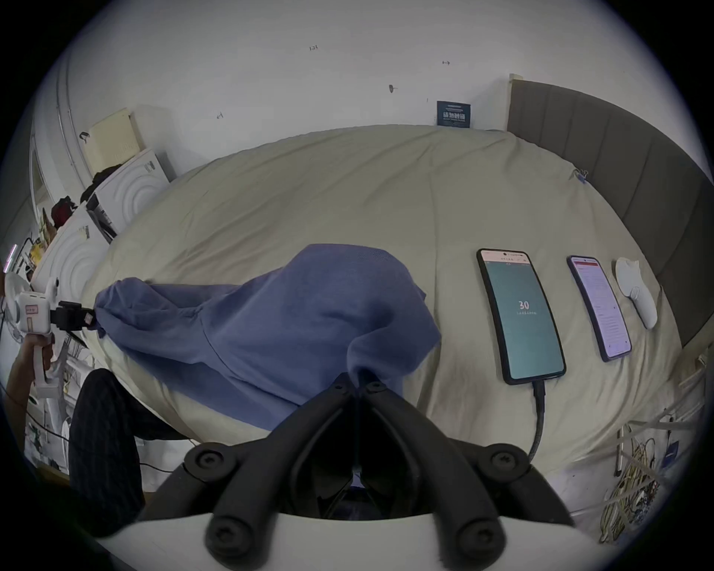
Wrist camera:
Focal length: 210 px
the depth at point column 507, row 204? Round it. 11 in.
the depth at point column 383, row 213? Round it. 12 in.
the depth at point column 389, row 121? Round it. 33 in.
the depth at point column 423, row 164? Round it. 15 in.
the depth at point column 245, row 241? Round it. 12 in.
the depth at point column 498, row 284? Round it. 8 in.
